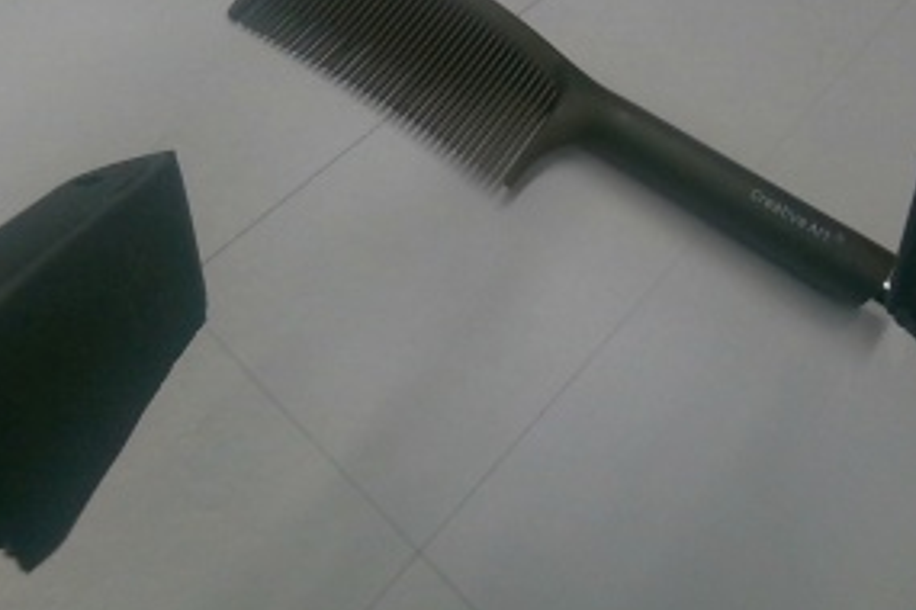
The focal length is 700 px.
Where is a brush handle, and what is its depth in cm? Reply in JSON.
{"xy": [798, 235], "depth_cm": 19.4}
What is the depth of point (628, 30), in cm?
23.6
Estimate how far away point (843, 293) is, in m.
0.20
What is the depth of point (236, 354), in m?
0.18
